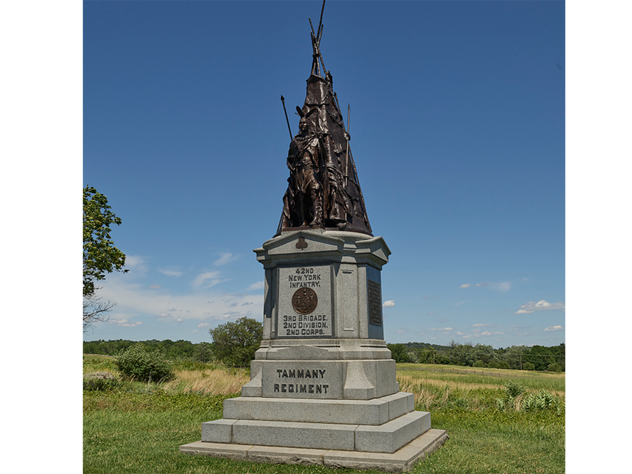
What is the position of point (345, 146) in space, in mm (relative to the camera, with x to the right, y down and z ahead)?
(644, -2001, 12602)

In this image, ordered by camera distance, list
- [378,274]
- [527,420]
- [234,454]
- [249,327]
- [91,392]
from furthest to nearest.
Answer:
[249,327] → [91,392] → [527,420] → [378,274] → [234,454]

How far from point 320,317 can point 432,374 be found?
16752mm

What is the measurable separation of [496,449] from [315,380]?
3389mm

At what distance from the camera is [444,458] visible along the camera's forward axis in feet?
28.9

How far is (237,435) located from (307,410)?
119 cm

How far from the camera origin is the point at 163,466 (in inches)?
324

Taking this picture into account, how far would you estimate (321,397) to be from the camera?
9.39 m

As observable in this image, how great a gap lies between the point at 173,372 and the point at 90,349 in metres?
40.2

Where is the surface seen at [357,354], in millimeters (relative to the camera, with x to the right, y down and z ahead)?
(698, 2003, 9687)

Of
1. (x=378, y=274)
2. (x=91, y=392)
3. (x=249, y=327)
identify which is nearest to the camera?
(x=378, y=274)

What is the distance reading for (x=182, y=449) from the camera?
30.2ft

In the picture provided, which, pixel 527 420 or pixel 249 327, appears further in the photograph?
pixel 249 327

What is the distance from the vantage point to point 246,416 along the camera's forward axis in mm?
9548

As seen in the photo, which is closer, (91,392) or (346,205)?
(346,205)

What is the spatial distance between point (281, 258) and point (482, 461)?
475 centimetres

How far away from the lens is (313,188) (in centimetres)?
1117

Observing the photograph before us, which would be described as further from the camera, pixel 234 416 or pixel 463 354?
pixel 463 354

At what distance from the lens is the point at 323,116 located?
11.9 metres

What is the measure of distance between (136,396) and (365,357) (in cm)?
1027

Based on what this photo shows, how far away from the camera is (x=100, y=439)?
1095cm

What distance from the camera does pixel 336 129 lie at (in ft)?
40.6

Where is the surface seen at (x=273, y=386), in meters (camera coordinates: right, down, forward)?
(-0.72, 2.55, 9.75)
